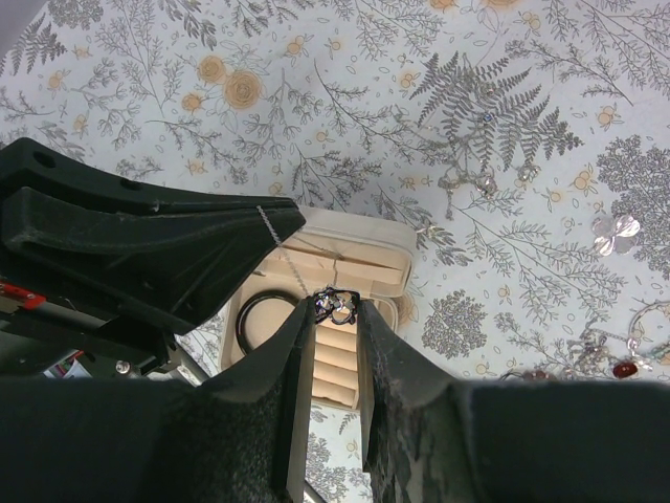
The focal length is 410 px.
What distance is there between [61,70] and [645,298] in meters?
0.625

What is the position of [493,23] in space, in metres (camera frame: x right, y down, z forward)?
(0.142, -0.213, 0.372)

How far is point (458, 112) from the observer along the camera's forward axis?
0.377 meters

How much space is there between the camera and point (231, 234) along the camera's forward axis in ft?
0.629

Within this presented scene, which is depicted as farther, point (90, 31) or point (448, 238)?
point (90, 31)

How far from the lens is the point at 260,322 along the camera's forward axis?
0.399 m

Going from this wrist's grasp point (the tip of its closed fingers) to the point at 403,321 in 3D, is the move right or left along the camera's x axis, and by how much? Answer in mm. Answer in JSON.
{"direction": "right", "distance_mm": 61}

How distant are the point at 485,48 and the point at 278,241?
293mm

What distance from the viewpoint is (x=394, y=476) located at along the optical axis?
0.063 metres

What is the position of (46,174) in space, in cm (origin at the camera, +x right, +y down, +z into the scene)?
(-10.8, -3.0, 14.9)

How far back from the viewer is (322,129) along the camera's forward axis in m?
0.396

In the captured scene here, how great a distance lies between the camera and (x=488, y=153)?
372mm

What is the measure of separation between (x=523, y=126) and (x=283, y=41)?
0.245 m

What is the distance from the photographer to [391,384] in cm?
7.5

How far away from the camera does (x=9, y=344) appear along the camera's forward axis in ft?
0.521

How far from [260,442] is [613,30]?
1.483 feet

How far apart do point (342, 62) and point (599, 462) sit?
417 mm

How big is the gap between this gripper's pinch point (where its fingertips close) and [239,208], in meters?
0.080

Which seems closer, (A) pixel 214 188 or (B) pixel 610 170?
(B) pixel 610 170

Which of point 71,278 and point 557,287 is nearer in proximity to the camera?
point 71,278

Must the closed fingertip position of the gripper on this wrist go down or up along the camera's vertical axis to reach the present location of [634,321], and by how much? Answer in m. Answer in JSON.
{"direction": "down", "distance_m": 0.037}

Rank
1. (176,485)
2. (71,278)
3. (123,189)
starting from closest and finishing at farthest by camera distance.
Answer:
(176,485), (71,278), (123,189)

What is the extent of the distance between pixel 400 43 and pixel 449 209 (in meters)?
0.164

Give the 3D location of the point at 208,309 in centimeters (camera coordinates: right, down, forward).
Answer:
(-6.6, 2.7, 20.9)

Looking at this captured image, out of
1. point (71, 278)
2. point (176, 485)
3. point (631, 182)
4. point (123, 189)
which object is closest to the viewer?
point (176, 485)

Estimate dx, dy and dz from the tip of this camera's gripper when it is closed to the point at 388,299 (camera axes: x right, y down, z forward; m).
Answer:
(0.045, 0.019, 0.214)

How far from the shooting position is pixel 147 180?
0.426 m
